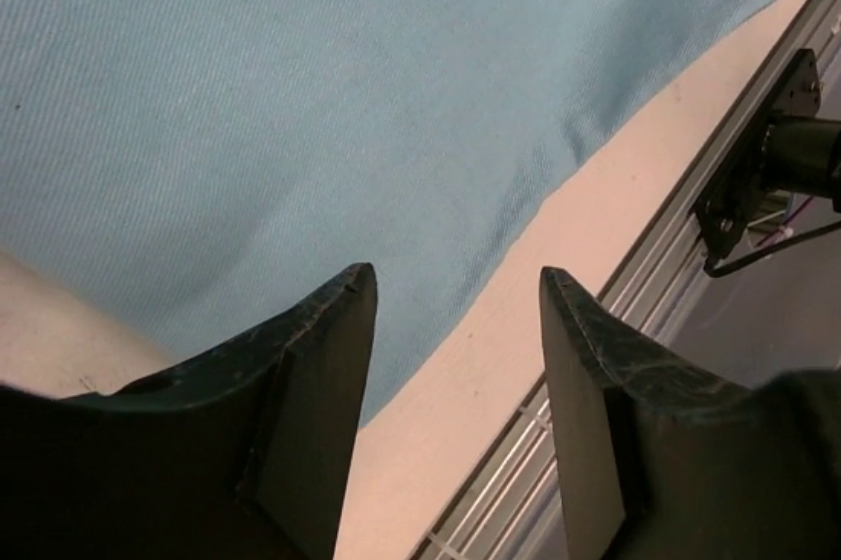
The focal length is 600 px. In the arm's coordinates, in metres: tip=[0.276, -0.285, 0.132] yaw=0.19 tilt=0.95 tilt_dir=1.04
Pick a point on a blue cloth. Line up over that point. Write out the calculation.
Blue cloth: pixel (293, 61)
Spot straight below the gripper: (268, 209)
Error right in the picture ≈ 0.014 m
Error up in the picture ≈ 0.055 m
Picture right, in the arm's axes = (cos(yaw), sin(yaw)) = (cos(0.19), sin(0.19)) = (0.982, 0.189)
Picture up, in the arm's axes = (-sin(yaw), cos(yaw)) = (-0.189, 0.982)
Move = error right × picture right + error up × picture up = 0.014 × (0.982, 0.189) + 0.055 × (-0.189, 0.982) = (0.003, 0.057) m
Goal = tip + move = (0.276, -0.285) + (0.003, 0.057) = (0.279, -0.228) m
Distance to move = √(0.003² + 0.057²) = 0.057 m
Lined up to begin with (within 0.02 m)? 0.057 ≥ 0.02, so no
